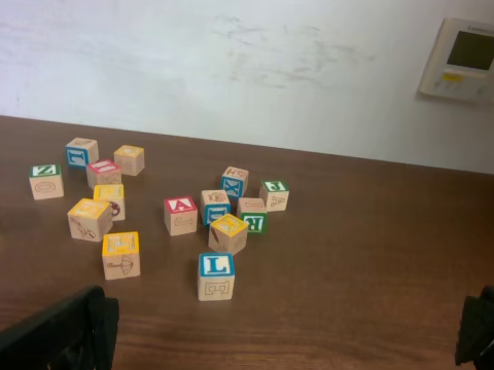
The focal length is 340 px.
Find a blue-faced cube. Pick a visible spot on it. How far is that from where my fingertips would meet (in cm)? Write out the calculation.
Where the fingertips would meet: pixel (271, 306), depth ≈ 9.5 cm
Blue-faced cube: pixel (81, 149), depth ≈ 45.8 cm
Forward = object depth - fingertip depth = 45.8 - 9.5 = 36.3 cm
Right of the fingertips ≈ -26.2 cm
Down from the fingertips ≈ -8.2 cm
Distance = √(forward² + right² + down²) = √(36.3² + (-26.2)² + (-8.2)²) = 45.5 cm
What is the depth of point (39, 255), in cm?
31.8
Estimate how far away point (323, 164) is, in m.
0.61
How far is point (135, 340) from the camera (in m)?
0.26
